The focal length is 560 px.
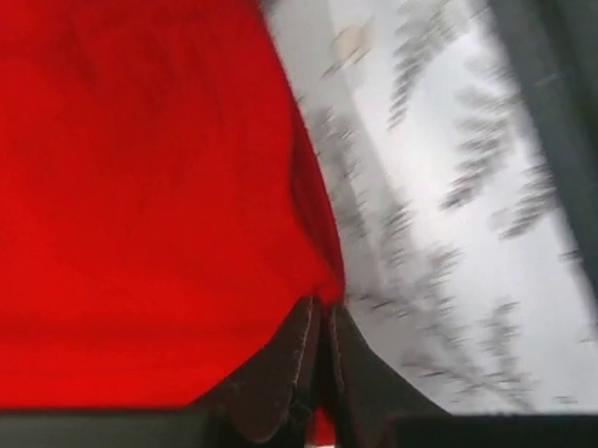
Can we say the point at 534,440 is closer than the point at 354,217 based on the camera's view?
Yes

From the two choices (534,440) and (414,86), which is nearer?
(534,440)

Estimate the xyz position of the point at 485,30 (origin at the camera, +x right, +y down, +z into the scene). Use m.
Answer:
(0.053, -0.055, 0.157)

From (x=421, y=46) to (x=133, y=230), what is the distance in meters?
0.102

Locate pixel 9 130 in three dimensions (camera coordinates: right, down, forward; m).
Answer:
(-0.092, -0.030, 0.183)

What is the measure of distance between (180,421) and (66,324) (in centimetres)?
16.1

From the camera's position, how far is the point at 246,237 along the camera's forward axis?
0.530ft

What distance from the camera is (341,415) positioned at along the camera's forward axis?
74mm

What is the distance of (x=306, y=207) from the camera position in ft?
0.539

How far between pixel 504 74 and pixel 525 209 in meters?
0.039

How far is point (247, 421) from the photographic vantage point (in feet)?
0.237

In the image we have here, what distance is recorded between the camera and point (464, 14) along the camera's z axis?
158 millimetres

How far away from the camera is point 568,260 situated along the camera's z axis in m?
0.158

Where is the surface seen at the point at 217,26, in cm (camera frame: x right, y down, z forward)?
(-2.4, -5.8, 16.7)

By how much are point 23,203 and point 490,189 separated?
5.73 inches

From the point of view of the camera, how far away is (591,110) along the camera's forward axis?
0.153m

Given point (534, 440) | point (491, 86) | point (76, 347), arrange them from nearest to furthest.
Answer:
point (534, 440), point (491, 86), point (76, 347)

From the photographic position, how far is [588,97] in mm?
153

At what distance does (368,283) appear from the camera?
6.68 inches

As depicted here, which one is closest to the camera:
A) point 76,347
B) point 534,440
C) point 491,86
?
point 534,440

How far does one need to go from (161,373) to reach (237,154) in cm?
7.3

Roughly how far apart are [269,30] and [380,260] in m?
0.076

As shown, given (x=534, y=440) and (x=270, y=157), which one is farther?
(x=270, y=157)
